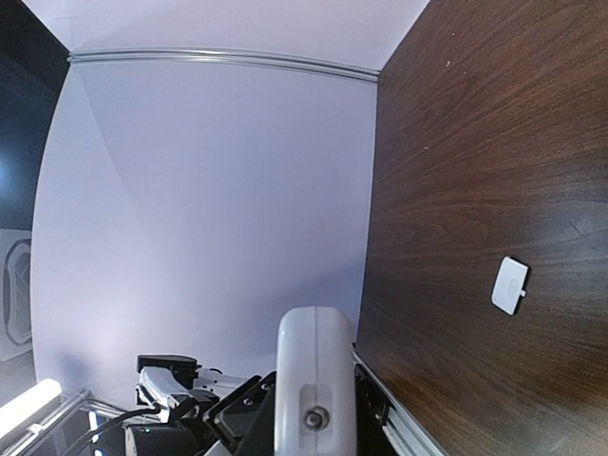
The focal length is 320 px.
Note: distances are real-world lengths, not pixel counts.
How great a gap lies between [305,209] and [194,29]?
54.3cm

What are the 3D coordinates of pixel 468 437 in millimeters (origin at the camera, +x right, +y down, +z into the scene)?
(175, 231, 269)

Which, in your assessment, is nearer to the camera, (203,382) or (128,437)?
(128,437)

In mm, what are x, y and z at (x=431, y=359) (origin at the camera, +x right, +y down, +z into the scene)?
(166, 180, 388)

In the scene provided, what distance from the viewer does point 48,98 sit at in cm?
200.1

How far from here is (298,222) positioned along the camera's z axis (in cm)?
78.0

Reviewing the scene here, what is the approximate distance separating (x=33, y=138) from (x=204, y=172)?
2321 millimetres

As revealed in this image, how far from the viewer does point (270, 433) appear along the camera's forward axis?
0.069 m

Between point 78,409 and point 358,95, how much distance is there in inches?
45.61

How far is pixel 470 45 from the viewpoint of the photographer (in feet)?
1.149

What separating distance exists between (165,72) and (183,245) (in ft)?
1.578

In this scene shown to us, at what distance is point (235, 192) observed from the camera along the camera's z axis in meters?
0.769

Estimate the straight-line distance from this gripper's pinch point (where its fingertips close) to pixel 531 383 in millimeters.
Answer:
238

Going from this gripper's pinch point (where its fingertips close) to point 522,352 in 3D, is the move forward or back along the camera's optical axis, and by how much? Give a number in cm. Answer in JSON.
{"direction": "forward", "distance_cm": 13.8}

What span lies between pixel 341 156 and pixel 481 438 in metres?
0.686

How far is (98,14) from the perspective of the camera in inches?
22.19

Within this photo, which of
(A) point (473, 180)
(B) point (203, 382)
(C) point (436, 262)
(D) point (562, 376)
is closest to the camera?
(D) point (562, 376)

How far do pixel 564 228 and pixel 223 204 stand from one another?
69.7cm

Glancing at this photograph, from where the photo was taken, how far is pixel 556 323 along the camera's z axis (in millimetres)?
199

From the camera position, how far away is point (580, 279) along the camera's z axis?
182 mm

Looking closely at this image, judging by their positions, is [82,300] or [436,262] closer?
[436,262]

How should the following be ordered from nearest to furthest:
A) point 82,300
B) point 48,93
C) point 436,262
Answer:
point 436,262
point 82,300
point 48,93

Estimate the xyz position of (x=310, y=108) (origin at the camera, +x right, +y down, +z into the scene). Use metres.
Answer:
(0.004, -0.305, 0.803)

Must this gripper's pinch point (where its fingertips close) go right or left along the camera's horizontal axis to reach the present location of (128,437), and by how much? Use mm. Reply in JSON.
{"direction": "left", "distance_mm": 163}

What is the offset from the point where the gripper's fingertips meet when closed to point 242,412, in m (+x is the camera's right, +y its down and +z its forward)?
(-0.047, 0.074, 0.101)

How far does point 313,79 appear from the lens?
810 mm

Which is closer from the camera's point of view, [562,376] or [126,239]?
[562,376]
